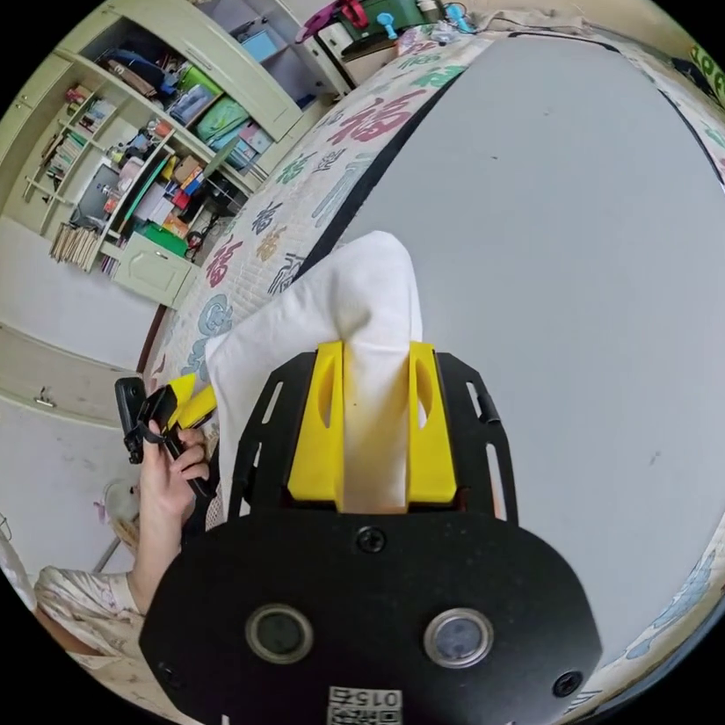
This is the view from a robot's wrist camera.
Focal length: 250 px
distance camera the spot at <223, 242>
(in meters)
0.598 m
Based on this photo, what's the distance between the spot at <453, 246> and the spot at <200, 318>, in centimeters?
56.7 cm
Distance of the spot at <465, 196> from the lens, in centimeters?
22.8 cm
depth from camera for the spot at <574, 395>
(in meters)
0.132 m
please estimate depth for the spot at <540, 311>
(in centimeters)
16.0 cm
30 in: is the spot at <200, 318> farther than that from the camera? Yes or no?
no
